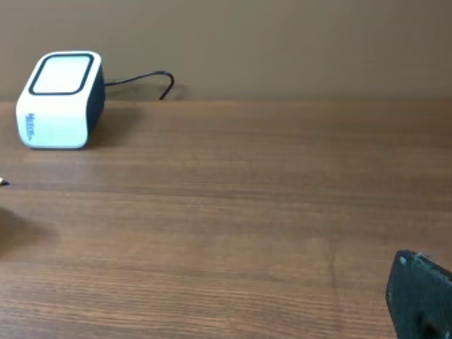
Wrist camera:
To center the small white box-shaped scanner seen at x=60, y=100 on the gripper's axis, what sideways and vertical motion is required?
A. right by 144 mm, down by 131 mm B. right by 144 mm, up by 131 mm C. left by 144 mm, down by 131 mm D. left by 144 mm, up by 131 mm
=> C. left by 144 mm, down by 131 mm
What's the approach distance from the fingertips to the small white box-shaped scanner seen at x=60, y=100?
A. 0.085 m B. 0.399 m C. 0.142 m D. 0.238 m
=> B. 0.399 m
